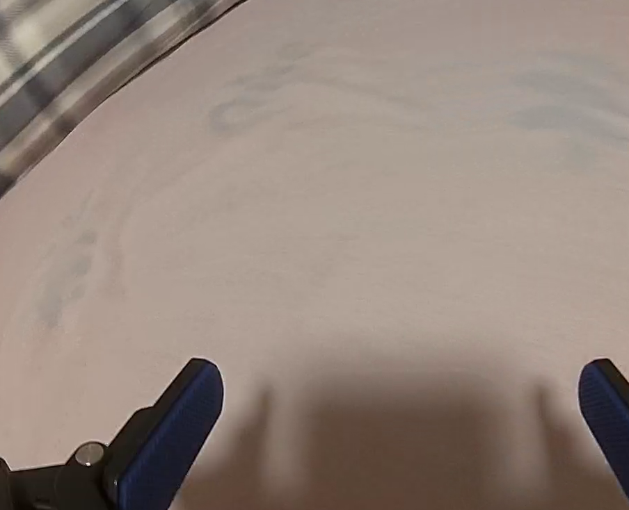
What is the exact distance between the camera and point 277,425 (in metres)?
0.139

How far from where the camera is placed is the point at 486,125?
0.680ft

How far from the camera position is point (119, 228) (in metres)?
0.224

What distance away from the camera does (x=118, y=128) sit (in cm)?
29.9

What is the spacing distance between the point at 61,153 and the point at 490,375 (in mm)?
340

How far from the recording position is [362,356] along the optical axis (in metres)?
0.146

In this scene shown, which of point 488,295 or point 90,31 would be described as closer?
point 488,295

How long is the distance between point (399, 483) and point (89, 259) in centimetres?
19.1

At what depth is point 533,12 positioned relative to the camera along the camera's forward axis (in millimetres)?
287

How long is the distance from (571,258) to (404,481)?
10.6 cm

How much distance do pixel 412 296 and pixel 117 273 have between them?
0.146 m

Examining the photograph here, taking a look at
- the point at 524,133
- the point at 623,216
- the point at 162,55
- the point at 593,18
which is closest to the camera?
the point at 623,216

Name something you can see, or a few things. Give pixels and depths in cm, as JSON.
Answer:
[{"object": "bed sheet", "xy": [405, 219], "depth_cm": 18.0}]

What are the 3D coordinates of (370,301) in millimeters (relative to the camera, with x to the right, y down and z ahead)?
(21, 17, 159)

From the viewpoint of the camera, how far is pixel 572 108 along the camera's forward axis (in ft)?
0.664

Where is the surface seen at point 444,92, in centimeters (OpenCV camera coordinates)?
(7.4, -9.7, 23.3)

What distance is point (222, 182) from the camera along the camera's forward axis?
22.5cm

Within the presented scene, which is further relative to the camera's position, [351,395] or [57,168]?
[57,168]
